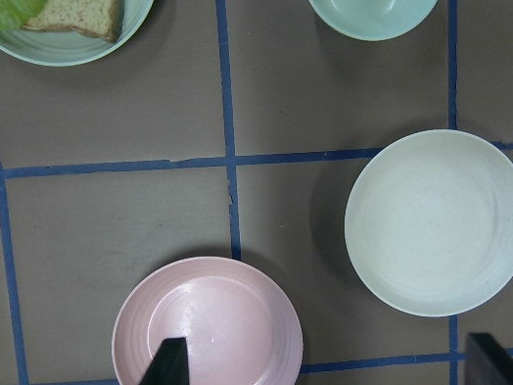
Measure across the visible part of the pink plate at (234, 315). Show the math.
Physical size ≈ 20.7 cm
Opposite edges: (113, 336), (302, 336)
Apparent size = 302 - 113 = 189 px
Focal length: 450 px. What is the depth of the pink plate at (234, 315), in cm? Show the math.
Depth = focal length · physical size / apparent size = 450 · 20.7 / 189 = 49.3 cm
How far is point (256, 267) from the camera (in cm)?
50.8
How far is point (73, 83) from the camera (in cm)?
47.3
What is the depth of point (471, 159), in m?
0.49
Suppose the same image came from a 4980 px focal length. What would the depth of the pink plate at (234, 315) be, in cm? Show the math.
Depth = focal length · physical size / apparent size = 4980 · 20.7 / 189 = 545.4 cm
